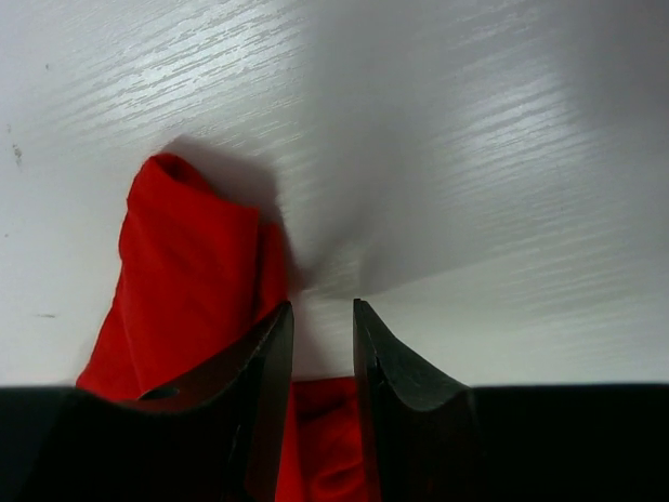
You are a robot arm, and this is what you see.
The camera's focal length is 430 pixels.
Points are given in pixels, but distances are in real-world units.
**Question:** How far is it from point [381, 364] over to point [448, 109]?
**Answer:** roughly 7.2 centimeters

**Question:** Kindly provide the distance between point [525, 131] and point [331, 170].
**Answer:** ~5.6 centimeters

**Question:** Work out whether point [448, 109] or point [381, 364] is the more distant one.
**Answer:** Point [448, 109] lies farther out.

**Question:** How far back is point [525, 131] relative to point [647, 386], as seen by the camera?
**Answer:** It's 8.5 centimeters farther away.

